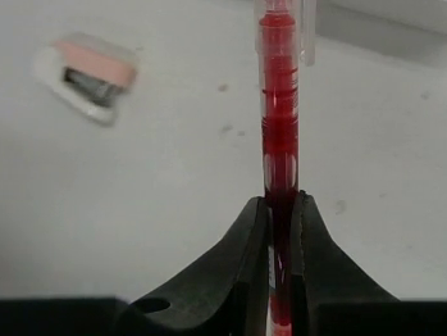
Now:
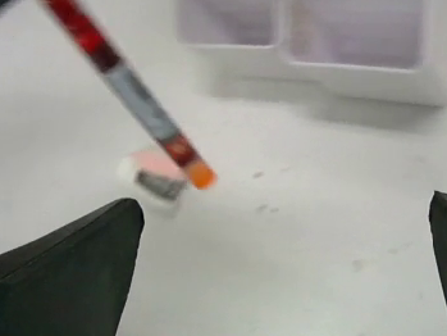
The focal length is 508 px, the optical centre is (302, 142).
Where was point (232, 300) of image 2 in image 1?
[185, 231]
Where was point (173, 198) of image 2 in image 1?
[109, 105]
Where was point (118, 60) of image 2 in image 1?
moved
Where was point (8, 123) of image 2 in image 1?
out of view
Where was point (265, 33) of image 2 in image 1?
out of view
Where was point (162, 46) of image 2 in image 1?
out of view
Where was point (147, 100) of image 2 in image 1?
moved
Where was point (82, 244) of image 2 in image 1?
on the gripper
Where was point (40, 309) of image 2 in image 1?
on the gripper
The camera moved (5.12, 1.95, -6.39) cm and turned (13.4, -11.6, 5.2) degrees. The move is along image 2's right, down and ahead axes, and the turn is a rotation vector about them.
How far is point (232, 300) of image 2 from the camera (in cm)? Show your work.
In image 1: (185, 231)
Lens distortion: small
With the camera's turn undone = (185, 231) rotated by (-13.4, 11.6, -5.2) degrees = (300, 364)
Shift in x = 300 - 232 = 68 px
Pixels from centre = 300 - 302 = -2 px
Depth = (focal length * move right - pixels from centre * move ahead) / shift = (508 * 5.12 - (-2) * (-6.39)) / 68 = (2600.96 - 12.78) / 68 = 2588.18 / 68 = 38.1 cm
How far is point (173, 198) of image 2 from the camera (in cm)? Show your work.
In image 1: (109, 105)
Lens distortion: small
With the camera's turn undone = (109, 105) rotated by (-13.4, 11.6, -5.2) degrees = (221, 236)
Shift in x = 221 - 173 = 48 px
Pixels from centre = 221 - 302 = -81 px
Depth = (focal length * move right - pixels from centre * move ahead) / shift = (508 * 5.12 - (-81) * (-6.39)) / 48 = (2600.96 - 517.59) / 48 = 2083.37 / 48 = 43.4 cm
